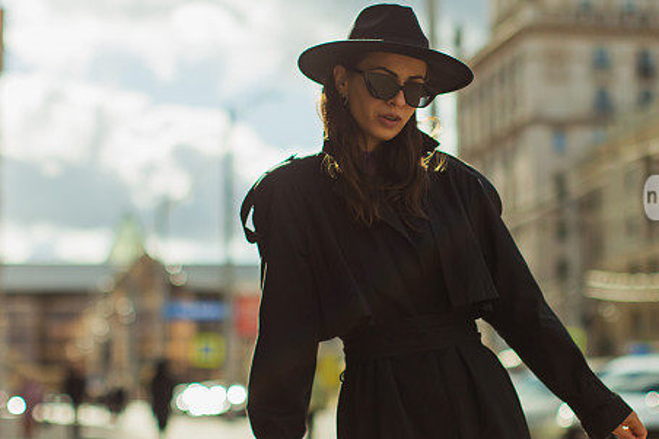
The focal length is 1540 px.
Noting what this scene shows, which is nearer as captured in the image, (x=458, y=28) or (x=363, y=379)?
(x=363, y=379)

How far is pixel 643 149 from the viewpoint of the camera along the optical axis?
76.3 m

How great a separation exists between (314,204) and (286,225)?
0.28 ft

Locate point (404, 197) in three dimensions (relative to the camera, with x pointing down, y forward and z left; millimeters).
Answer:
(-54, 3794, -185)

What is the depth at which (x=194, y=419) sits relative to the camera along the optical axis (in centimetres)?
5694

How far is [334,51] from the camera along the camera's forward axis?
3985mm

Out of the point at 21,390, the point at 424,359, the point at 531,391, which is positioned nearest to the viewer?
the point at 424,359

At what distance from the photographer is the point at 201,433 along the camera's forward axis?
39501 millimetres

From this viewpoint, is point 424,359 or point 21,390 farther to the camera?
point 21,390

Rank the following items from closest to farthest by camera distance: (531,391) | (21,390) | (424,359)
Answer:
(424,359) → (531,391) → (21,390)

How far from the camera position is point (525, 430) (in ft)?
12.0

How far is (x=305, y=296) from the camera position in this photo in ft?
12.5

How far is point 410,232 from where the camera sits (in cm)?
378

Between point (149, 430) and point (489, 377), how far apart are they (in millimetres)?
40887

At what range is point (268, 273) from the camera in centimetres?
387

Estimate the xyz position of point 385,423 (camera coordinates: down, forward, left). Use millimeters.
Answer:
(482, 3647, -133)

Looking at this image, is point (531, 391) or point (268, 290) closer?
point (268, 290)

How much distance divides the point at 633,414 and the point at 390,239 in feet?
2.49

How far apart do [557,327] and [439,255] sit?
0.36 m

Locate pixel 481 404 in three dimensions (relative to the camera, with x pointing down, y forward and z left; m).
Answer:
(0.44, 3.65, -0.36)

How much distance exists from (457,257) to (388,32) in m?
0.64

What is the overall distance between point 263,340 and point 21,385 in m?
32.3

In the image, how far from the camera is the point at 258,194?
3959 millimetres
